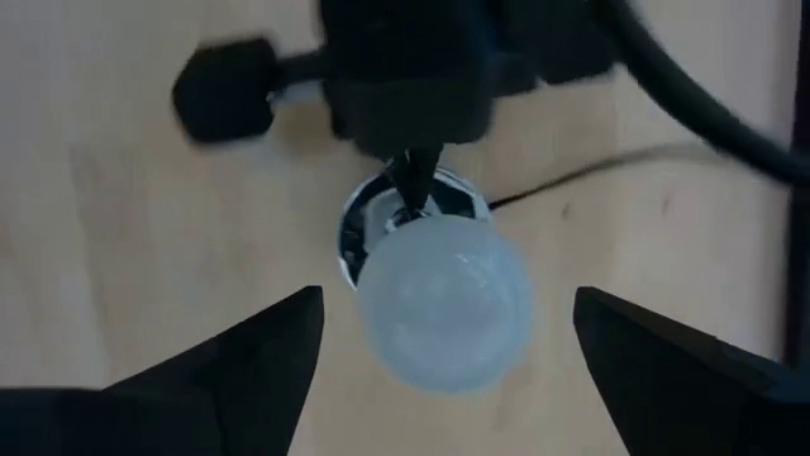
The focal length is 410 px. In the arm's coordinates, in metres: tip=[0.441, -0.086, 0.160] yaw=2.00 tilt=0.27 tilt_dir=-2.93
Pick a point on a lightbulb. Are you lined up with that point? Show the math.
Lightbulb: at (444, 302)
Where the gripper would land: (439, 285)
Offset right in the image ≈ 0.001 m
Offset up in the image ≈ -0.004 m
Image right, in the arm's axes = (cos(yaw), sin(yaw)) = (cos(2.00), sin(2.00)) = (-0.416, 0.909)
Image up, in the arm's axes = (-sin(yaw), cos(yaw)) = (-0.909, -0.416)
Move = offset right × image right + offset up × image up = 0.001 × (-0.416, 0.909) + (-0.004) × (-0.909, -0.416) = (0.003, 0.003) m
Target = tip + move = (0.441, -0.086) + (0.003, 0.003) = (0.444, -0.083) m
Distance to move = √(0.003² + 0.003²) = 0.004 m
Lined up (within 0.02 m)? 0.004 < 0.02, so yes
